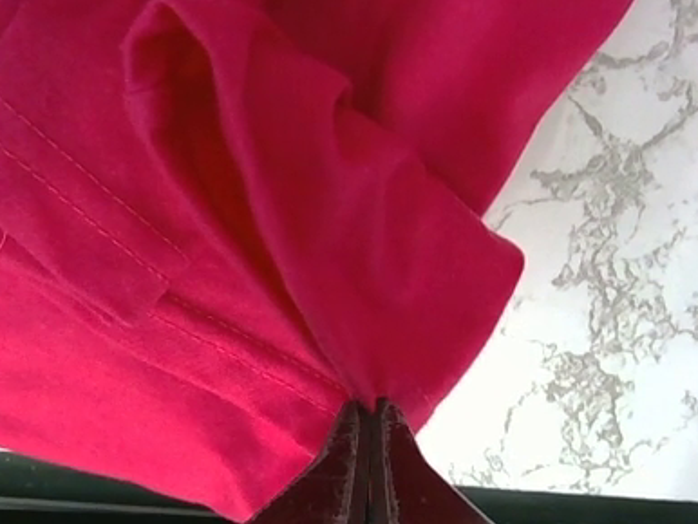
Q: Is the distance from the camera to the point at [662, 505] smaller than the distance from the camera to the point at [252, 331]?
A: no
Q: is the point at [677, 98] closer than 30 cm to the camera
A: yes
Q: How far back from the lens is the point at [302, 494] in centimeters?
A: 9.2 cm
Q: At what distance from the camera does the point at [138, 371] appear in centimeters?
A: 17.7 cm
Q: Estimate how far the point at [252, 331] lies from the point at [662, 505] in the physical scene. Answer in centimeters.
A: 18.1 cm
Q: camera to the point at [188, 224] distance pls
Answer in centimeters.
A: 14.9 cm
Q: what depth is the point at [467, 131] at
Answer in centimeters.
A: 17.0 cm
